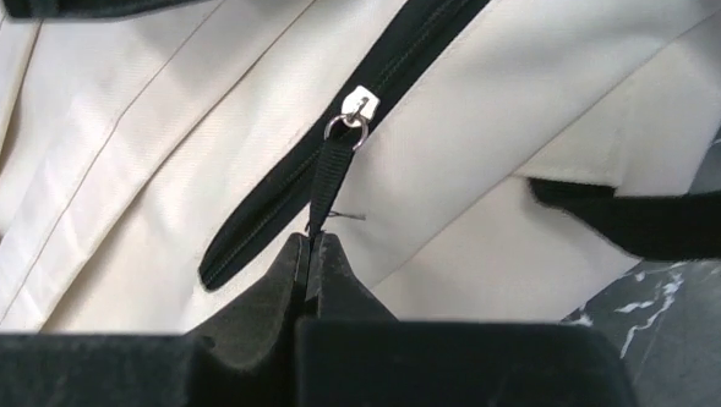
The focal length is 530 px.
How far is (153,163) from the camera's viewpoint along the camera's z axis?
189mm

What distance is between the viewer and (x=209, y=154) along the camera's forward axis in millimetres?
177

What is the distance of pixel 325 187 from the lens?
15.2cm

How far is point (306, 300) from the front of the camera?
0.096 meters

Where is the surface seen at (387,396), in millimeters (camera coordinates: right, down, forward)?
(2, 12, 32)

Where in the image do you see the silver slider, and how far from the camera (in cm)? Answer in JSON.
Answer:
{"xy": [354, 114], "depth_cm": 15.1}

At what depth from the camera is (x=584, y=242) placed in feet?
0.533

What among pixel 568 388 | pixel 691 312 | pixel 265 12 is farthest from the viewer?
pixel 691 312

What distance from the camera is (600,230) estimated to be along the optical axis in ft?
0.444

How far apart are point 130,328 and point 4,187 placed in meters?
0.111

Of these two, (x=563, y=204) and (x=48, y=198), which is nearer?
(x=563, y=204)

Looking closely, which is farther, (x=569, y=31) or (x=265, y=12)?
(x=265, y=12)

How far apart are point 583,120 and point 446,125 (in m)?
0.036

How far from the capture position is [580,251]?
0.537 ft

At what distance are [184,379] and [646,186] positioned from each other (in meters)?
0.151

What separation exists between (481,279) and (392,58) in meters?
0.074

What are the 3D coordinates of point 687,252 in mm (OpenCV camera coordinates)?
(71, 10, 117)

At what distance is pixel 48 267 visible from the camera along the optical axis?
24.0cm
